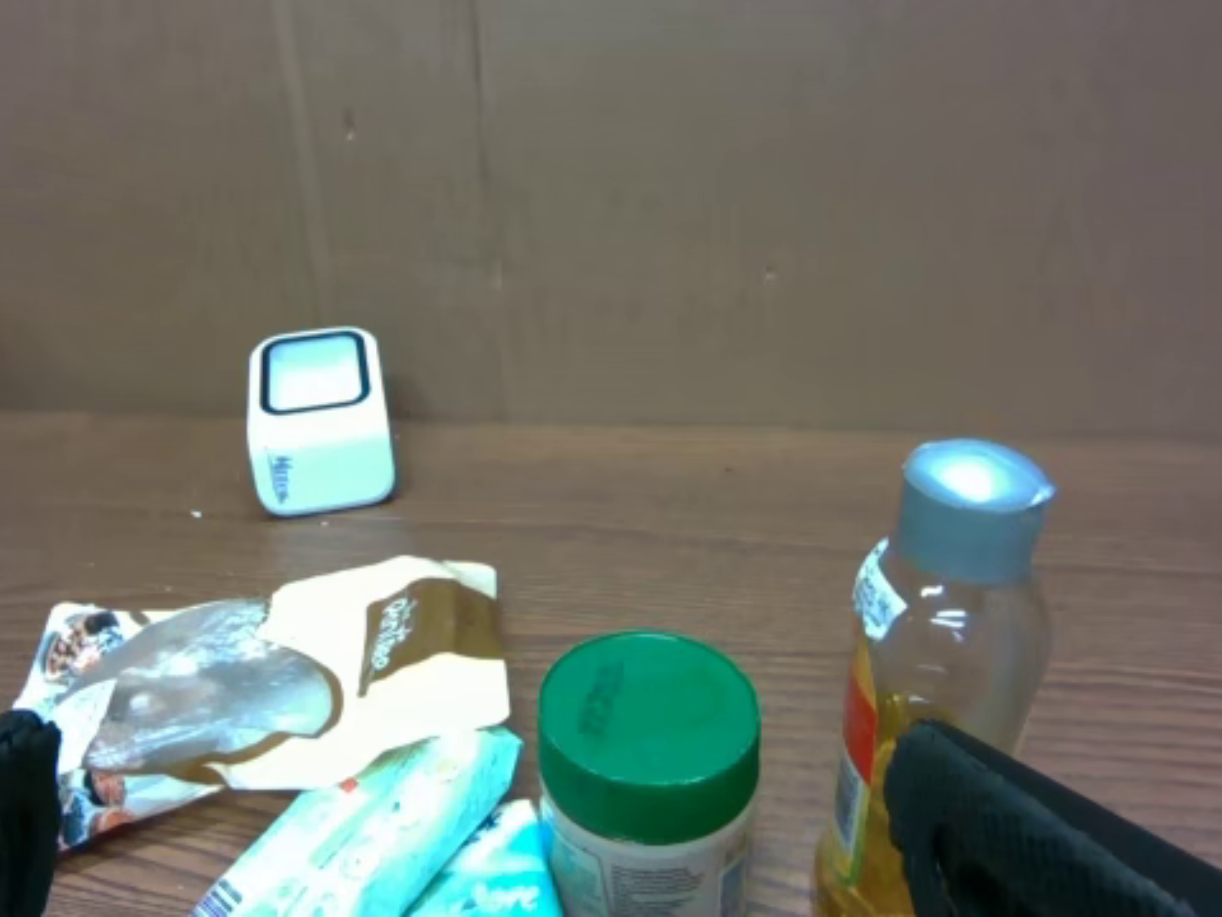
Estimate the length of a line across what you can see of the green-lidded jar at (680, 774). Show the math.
Physical span ~ 6.0 cm
Opposite edges: (543, 774), (757, 774)
Span in pixels = 757 - 543 = 214 px
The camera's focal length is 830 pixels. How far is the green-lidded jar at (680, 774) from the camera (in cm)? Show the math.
Depth = focal length * physical span / span in pixels = 830 * 6.0 / 214 = 23.3 cm
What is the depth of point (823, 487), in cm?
52.2
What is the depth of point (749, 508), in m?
0.51
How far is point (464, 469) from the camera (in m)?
0.59
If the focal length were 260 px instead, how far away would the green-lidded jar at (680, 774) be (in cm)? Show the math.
Depth = focal length * physical span / span in pixels = 260 * 6.0 / 214 = 7.3 cm
